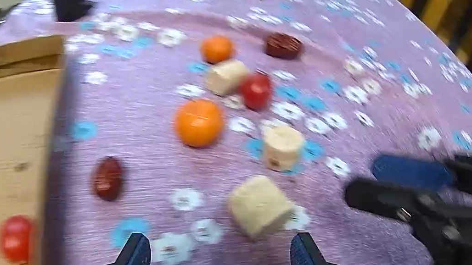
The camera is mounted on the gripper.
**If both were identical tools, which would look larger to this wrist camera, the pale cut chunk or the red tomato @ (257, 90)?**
The pale cut chunk

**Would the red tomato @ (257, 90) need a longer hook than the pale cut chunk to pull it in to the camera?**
Yes

